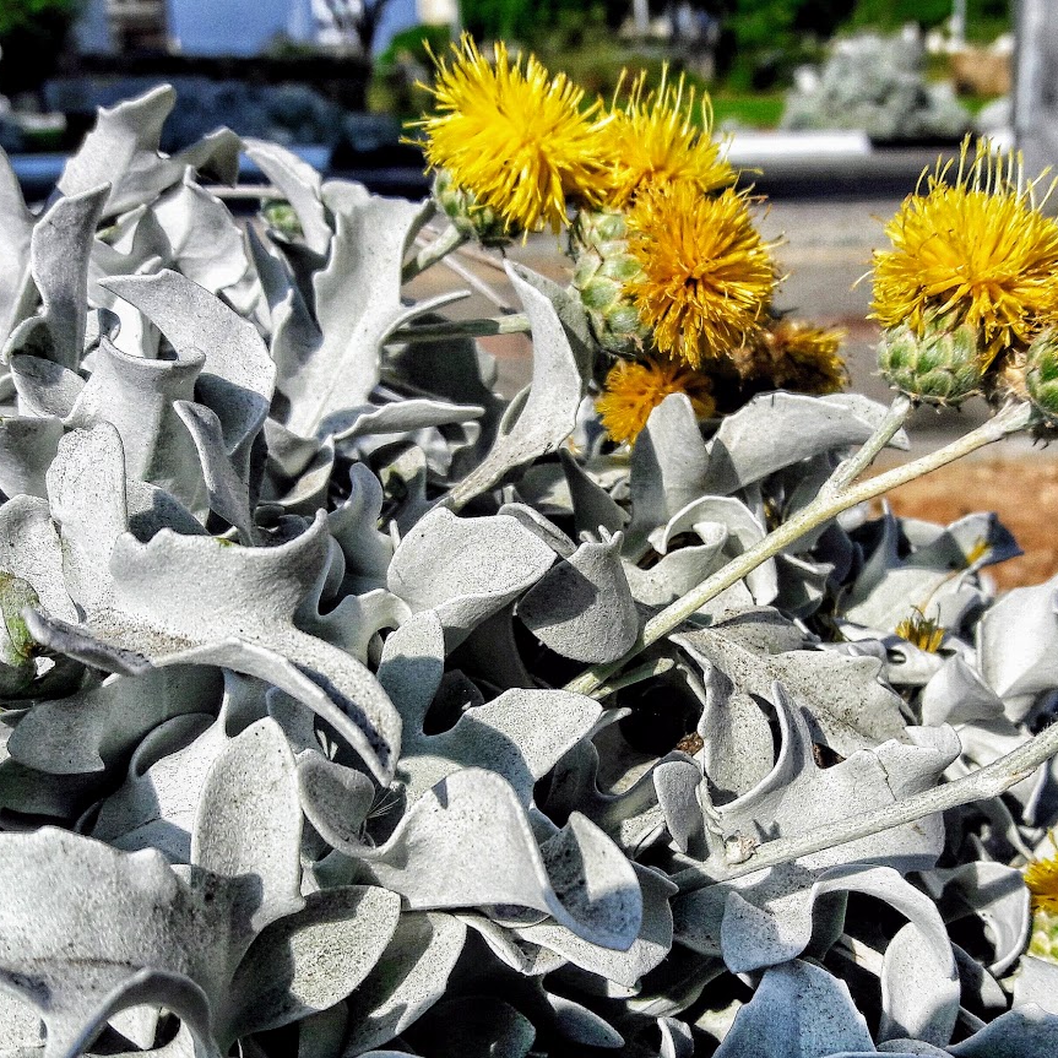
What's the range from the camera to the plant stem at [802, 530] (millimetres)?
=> 295 millimeters
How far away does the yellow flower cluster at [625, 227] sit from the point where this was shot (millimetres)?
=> 327 millimeters
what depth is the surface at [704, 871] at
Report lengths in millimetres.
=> 290 millimeters
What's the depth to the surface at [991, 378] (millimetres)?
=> 307 millimeters
